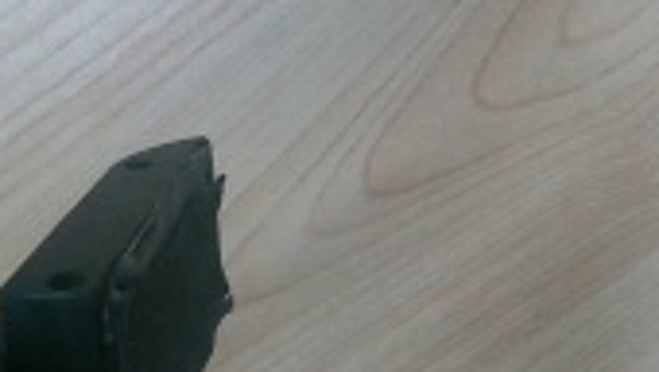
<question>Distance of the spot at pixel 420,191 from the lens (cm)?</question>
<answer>Around 17.6 cm</answer>
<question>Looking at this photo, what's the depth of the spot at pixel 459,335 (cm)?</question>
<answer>Around 17.5 cm</answer>
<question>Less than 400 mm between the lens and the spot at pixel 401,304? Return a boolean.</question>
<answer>True</answer>
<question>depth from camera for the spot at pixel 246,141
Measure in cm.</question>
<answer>Around 18.3 cm</answer>
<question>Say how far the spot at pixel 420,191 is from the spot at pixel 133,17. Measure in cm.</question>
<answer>Around 7.3 cm</answer>
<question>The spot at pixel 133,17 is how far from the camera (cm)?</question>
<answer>Around 18.7 cm</answer>
